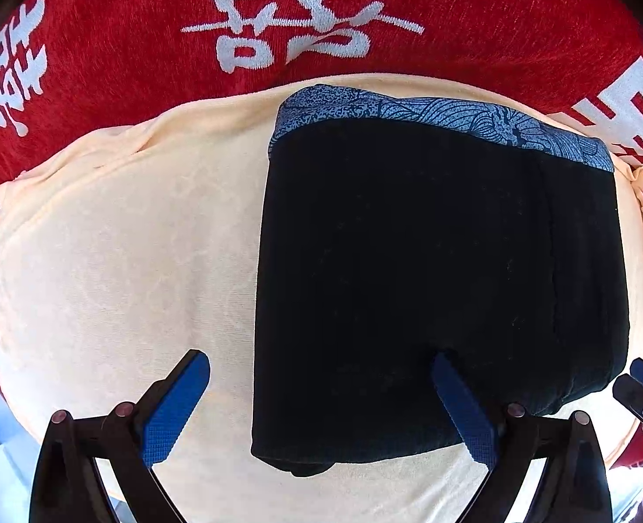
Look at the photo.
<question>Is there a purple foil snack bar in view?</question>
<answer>no</answer>
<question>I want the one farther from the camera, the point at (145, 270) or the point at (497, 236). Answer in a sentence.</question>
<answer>The point at (145, 270) lies farther out.</answer>
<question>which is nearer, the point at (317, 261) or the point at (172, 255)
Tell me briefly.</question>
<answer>The point at (317, 261), it seems.</answer>
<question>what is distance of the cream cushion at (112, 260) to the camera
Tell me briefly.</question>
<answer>Depth: 196 mm.</answer>
